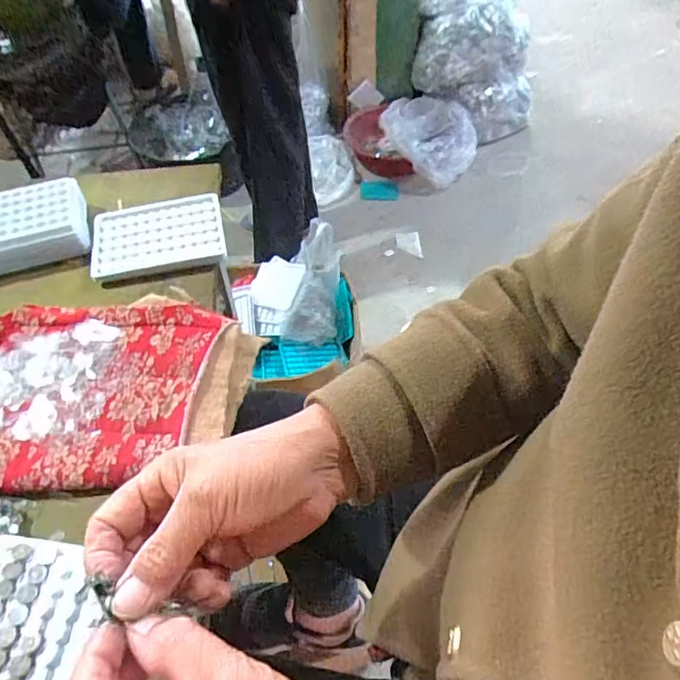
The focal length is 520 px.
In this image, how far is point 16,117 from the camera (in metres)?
1.538

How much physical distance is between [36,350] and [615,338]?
0.424 m

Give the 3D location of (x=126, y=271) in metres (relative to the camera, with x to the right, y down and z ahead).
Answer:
(-0.204, -0.065, 0.497)

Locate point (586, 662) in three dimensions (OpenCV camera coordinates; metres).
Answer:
(0.086, 0.113, 0.182)

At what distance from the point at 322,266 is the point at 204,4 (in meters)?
0.470

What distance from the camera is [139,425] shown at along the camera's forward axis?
1.279ft

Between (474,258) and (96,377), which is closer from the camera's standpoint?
(96,377)

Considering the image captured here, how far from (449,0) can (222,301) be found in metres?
1.365

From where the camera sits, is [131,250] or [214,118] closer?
[131,250]

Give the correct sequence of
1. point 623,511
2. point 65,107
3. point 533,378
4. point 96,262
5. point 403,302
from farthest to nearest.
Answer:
point 65,107
point 403,302
point 96,262
point 533,378
point 623,511

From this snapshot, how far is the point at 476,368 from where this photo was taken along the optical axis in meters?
0.299

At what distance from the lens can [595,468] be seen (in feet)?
0.634

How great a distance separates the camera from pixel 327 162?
1705mm

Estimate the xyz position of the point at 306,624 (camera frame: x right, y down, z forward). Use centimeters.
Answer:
(-4.5, 37.8, 69.0)

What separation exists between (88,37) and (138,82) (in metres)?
0.249

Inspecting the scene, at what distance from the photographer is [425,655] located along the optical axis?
0.336 m

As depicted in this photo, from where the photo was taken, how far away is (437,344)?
0.298m

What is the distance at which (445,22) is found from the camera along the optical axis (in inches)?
62.89

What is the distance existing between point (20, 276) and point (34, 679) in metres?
0.365

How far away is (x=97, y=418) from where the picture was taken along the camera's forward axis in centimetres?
39.6

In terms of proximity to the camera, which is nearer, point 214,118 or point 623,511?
point 623,511

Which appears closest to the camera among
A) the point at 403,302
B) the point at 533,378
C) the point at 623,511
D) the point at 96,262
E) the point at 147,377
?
the point at 623,511

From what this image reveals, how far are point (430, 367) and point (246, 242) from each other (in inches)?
56.35
